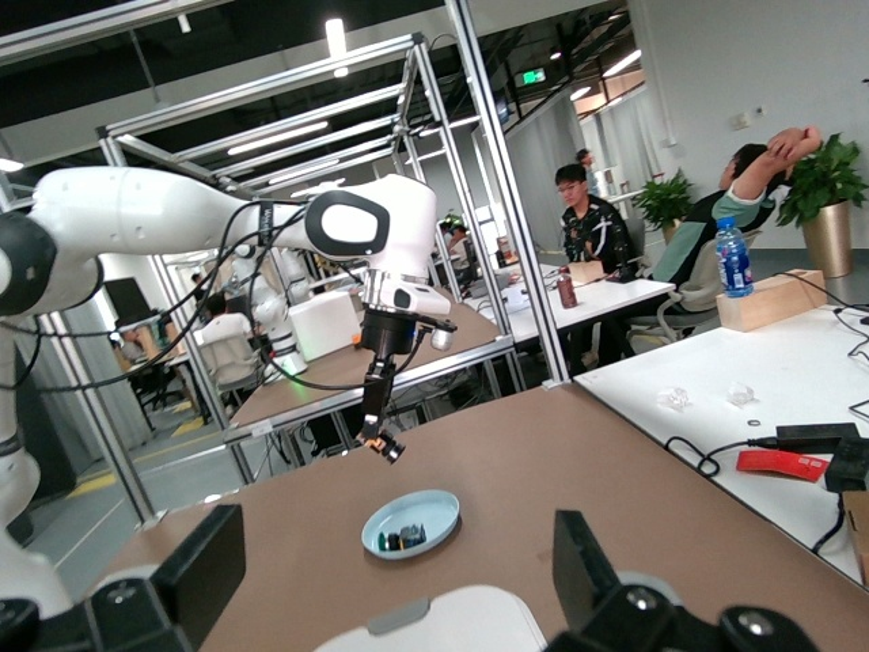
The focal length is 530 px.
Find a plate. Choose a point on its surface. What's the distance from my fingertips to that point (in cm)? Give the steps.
Where the fingertips would meet: pixel (403, 519), depth ≈ 16.4 cm
Plate: pixel (432, 508), depth ≈ 98.4 cm
Ahead = object depth - fingertip depth = 98.4 - 16.4 = 82.0 cm
Right of the fingertips ≈ 0.1 cm
Down from the fingertips ≈ 27.9 cm
Straight-line distance = √(ahead² + right² + down²) = √(82.0² + 0.1² + 27.9²) = 86.6 cm
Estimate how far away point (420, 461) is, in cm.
122.3
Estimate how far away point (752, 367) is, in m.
1.185
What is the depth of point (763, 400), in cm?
103.6
